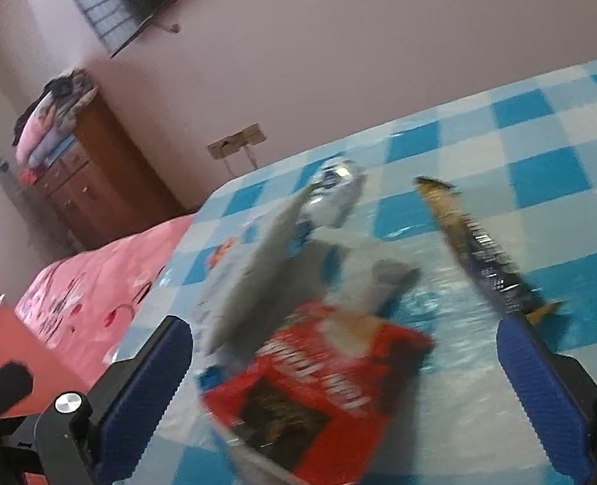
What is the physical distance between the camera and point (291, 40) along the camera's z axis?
4.421 feet

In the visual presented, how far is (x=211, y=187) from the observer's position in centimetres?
210.8

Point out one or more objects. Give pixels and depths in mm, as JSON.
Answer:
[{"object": "red packet", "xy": [326, 399], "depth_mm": 154}]

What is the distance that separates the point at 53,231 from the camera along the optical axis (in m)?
2.517

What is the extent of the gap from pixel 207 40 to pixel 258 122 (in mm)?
439

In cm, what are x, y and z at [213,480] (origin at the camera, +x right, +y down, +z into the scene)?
(-5.9, 15.3, 21.3)

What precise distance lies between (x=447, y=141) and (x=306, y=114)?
1316 millimetres

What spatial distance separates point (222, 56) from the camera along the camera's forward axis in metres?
1.495

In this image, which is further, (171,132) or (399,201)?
(171,132)

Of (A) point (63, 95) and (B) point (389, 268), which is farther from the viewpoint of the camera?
(A) point (63, 95)

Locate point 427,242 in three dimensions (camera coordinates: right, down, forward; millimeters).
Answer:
(89, 1, 262)

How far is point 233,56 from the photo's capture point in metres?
1.478

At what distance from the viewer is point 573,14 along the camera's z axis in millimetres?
876

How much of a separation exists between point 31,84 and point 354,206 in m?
2.747

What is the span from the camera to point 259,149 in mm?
1795

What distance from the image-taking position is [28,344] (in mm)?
342

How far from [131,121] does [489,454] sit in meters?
2.219

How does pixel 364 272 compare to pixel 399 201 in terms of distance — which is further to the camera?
pixel 399 201
